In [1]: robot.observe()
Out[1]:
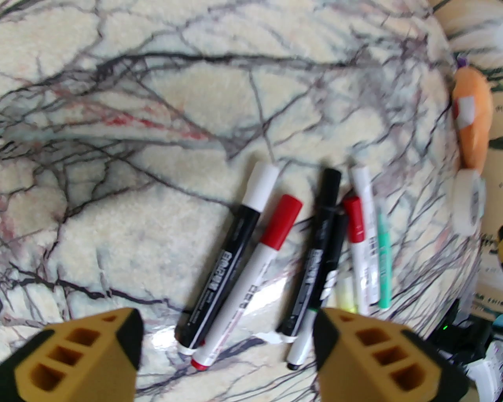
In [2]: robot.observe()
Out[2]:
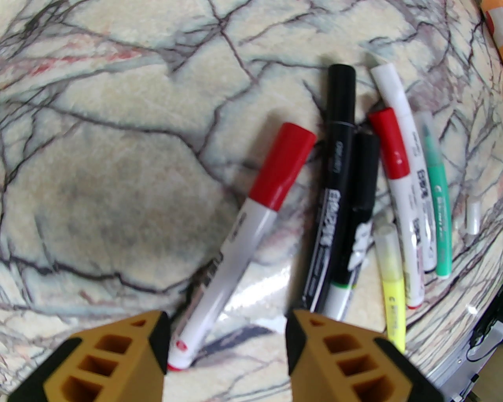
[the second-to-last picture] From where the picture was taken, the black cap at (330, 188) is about 188 millimeters away.
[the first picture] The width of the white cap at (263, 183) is 17 millimeters.
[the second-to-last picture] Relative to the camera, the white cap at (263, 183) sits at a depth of 169 millimeters.
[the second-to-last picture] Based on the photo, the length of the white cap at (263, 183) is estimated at 33 millimeters.
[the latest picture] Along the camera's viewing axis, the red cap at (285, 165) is 109 millimeters out.
